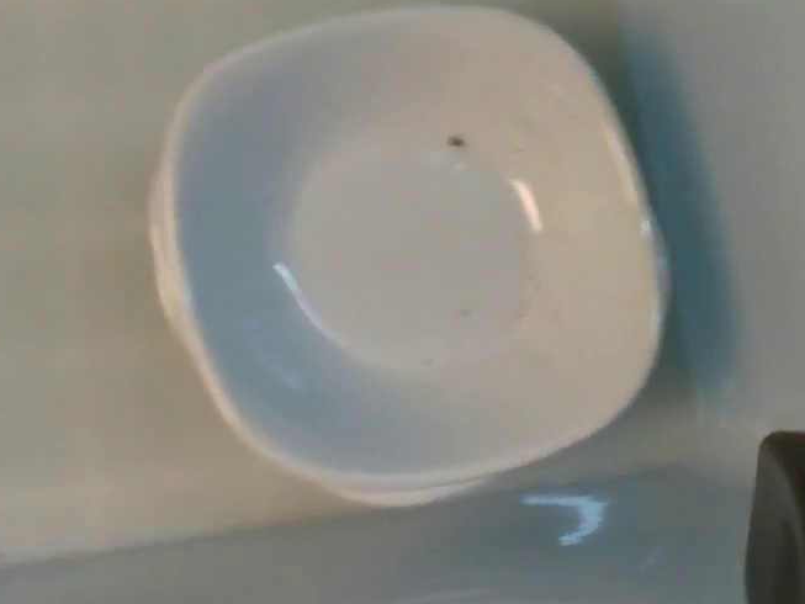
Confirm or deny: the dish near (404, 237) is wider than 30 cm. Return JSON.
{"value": false}
